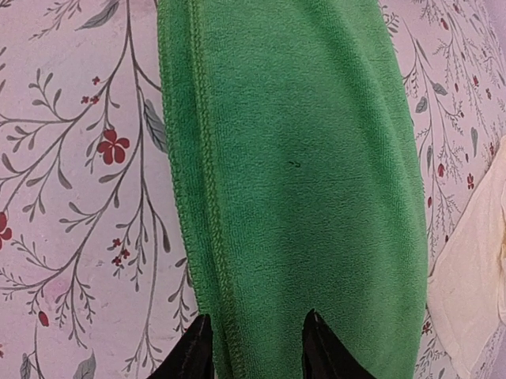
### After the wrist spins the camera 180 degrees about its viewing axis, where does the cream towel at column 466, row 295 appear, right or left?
left

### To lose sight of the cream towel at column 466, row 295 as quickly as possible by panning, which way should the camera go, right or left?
left

